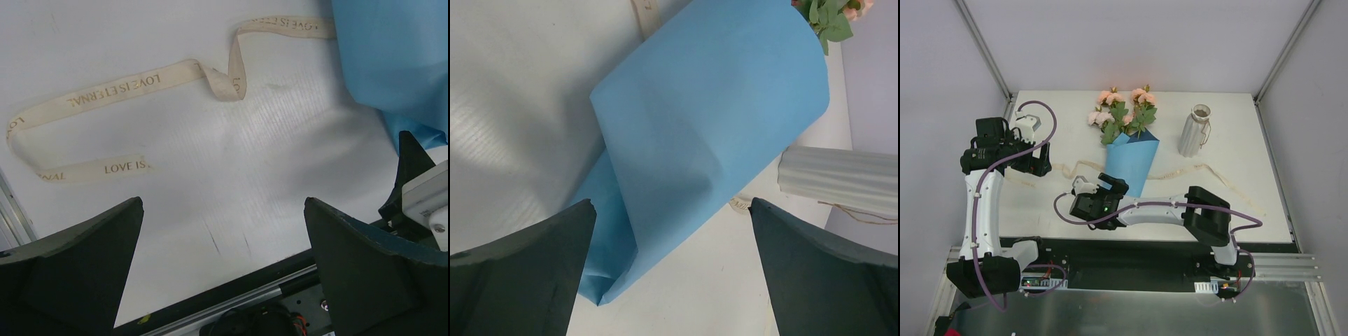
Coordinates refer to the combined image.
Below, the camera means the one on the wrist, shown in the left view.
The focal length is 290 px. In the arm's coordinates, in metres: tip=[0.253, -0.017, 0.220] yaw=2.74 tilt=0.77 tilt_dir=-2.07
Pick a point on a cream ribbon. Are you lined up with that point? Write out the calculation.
Cream ribbon: at (126, 88)
Where the gripper would land if it went straight down: (207, 172)
Offset right in the image ≈ -0.098 m
Offset up in the image ≈ 0.105 m
Image right, in the arm's axes = (cos(yaw), sin(yaw)) = (cos(2.74), sin(2.74)) = (-0.920, 0.391)
Image up, in the arm's axes = (-sin(yaw), cos(yaw)) = (-0.391, -0.920)
Move = offset right * image right + offset up * image up = -0.098 * (-0.920, 0.391) + 0.105 * (-0.391, -0.920) = (0.049, -0.135) m
Target = tip + move = (0.253, -0.017) + (0.049, -0.135) = (0.302, -0.152) m
Distance to move = sqrt(0.049^2 + (-0.135)^2) = 0.144 m
Lined up (within 0.02 m)? 0.144 >= 0.02, so no
